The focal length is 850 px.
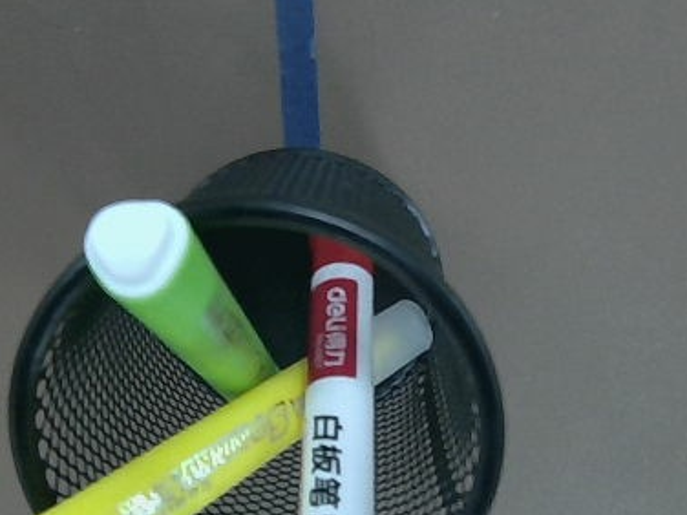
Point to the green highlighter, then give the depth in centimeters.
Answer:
(196, 307), 13.3 centimeters

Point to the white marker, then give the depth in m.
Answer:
(329, 499), 0.150 m

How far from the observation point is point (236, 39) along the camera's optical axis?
225 mm

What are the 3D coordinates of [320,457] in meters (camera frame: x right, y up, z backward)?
(-0.004, -0.037, -0.156)

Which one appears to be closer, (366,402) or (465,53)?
(366,402)

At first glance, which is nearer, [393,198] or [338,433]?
[338,433]

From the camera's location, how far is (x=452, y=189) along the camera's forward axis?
0.233 meters

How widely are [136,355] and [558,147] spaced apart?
0.402 feet

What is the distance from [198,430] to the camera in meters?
0.160

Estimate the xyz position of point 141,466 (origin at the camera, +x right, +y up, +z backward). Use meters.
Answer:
(-0.036, -0.037, -0.150)

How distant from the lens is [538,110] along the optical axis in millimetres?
227

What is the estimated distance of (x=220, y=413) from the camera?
0.165m

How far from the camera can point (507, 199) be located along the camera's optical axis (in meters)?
0.234

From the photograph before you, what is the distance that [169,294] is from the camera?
12.3cm

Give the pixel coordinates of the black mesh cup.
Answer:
(483,426)

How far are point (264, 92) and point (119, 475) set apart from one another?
0.117 m

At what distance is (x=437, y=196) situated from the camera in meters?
0.234

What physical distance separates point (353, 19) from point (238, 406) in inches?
4.30

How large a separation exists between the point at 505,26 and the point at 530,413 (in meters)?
0.110

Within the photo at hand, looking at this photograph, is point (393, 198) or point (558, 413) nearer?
point (393, 198)
